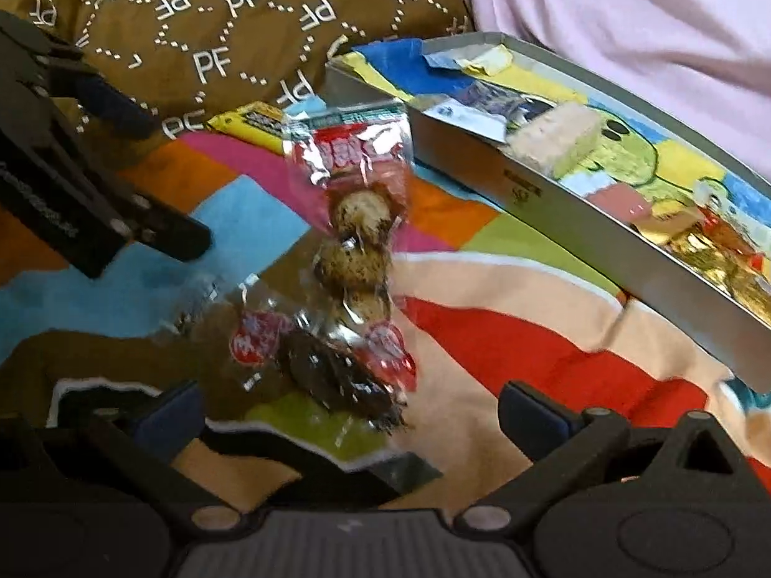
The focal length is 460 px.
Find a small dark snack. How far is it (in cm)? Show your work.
Pixel: (325, 372)
Edges: (282, 336), (396, 426)
Size in pixels = sqrt((396 - 282)**2 + (426 - 336)**2) = 145 px
Physical size ~ 6.4 cm
Distance = focal length * physical size / size in pixels = 460 * 6.4 / 145 = 20.3 cm
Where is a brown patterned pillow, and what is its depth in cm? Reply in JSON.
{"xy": [211, 1], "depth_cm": 35.9}
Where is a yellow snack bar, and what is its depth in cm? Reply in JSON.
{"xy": [256, 122], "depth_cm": 31.0}
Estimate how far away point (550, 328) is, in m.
0.205
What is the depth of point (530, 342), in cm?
20.3
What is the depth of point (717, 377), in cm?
16.7
